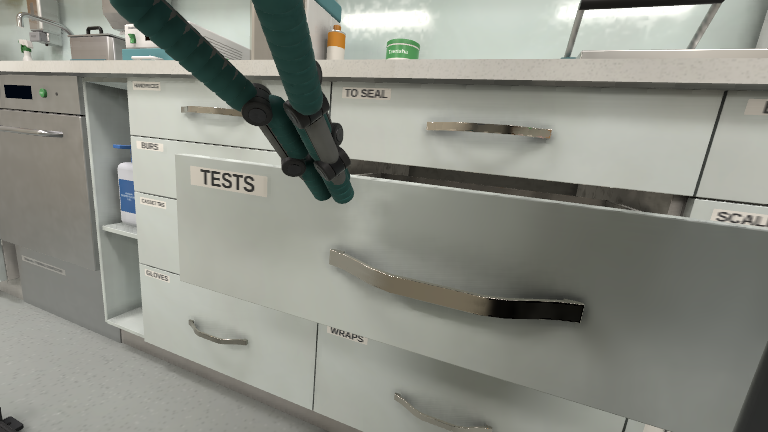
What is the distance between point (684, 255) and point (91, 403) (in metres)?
1.272

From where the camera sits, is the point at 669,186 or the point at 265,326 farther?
the point at 265,326

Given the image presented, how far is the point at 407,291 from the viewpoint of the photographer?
228 mm

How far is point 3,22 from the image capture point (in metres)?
1.920

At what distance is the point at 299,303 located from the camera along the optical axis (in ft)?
1.005

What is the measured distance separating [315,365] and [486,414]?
0.388 metres

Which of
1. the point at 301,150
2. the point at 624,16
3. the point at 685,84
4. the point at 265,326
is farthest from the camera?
the point at 624,16

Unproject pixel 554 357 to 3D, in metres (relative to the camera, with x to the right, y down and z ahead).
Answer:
(0.128, 0.106, 0.232)

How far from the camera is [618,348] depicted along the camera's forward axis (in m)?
0.216

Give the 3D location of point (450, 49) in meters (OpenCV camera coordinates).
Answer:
(0.231, -0.579, 1.074)

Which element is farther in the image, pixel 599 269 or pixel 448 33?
pixel 448 33

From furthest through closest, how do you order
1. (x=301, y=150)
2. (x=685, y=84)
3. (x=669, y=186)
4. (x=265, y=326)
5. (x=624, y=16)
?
(x=624, y=16) → (x=265, y=326) → (x=669, y=186) → (x=685, y=84) → (x=301, y=150)

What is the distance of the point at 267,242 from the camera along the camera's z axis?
0.308 metres

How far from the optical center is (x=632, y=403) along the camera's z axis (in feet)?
0.718

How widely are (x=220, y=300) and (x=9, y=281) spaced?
124.3cm

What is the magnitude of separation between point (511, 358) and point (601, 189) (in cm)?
72.1

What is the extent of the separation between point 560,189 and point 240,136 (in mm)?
965

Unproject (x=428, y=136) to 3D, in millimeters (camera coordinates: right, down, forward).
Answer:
(80, -143, 557)

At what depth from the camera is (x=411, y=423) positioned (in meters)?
0.666

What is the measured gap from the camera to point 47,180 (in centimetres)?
98.7

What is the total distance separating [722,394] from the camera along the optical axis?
200mm

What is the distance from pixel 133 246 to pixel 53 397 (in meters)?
0.448

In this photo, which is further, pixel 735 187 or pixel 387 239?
pixel 735 187
